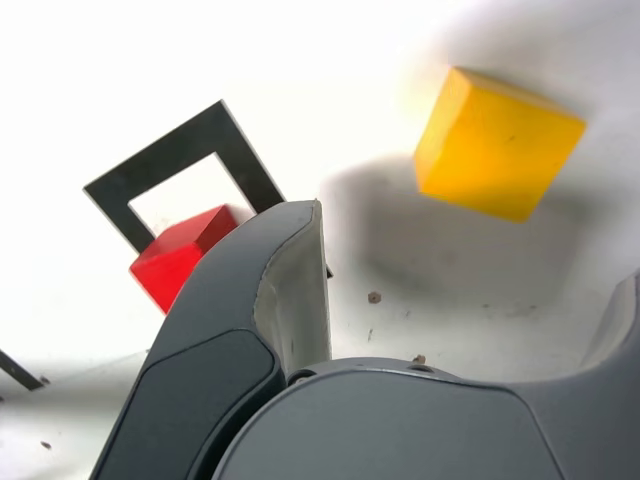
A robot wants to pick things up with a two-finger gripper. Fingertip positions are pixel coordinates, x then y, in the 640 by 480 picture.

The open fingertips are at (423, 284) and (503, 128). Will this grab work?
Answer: No

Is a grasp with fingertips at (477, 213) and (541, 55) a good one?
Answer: Yes

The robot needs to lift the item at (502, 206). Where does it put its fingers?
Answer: [[457, 226], [517, 18]]

